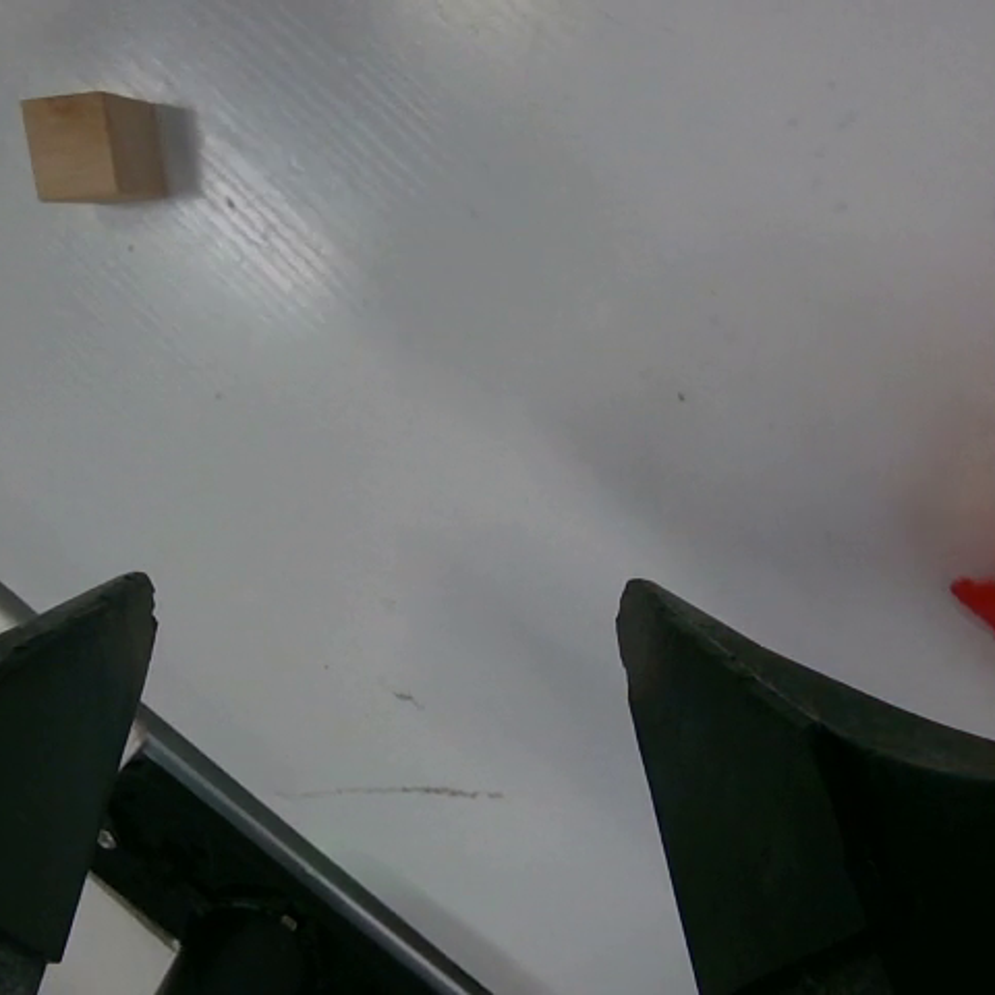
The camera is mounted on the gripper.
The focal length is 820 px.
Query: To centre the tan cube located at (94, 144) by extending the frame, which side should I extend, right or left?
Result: left
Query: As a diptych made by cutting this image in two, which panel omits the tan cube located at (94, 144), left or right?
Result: right
